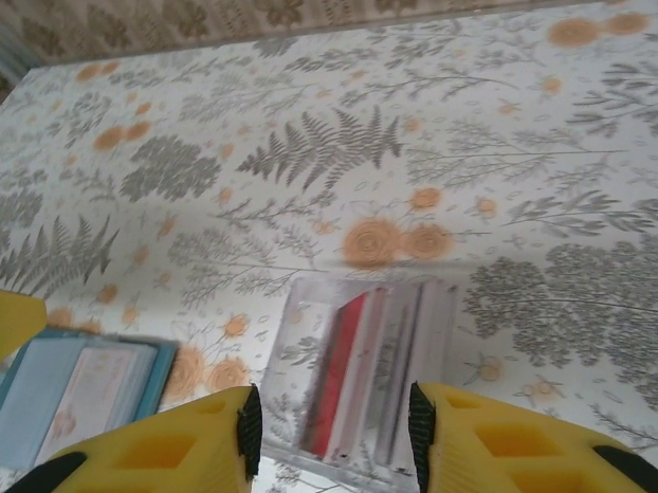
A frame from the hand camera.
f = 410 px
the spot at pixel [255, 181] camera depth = 384 mm
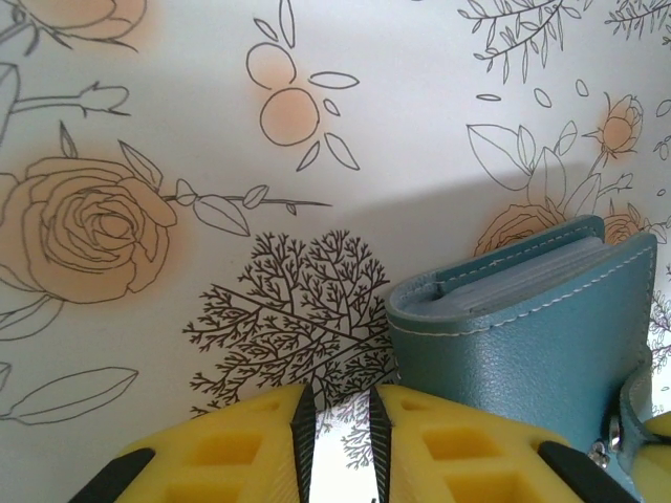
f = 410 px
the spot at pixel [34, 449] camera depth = 73 mm
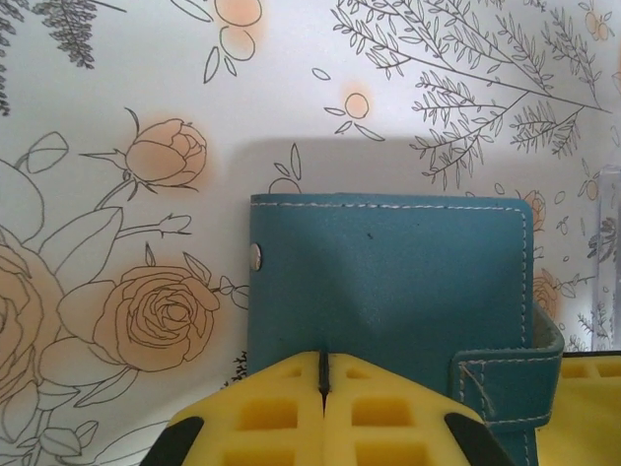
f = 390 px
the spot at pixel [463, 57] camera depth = 138 mm
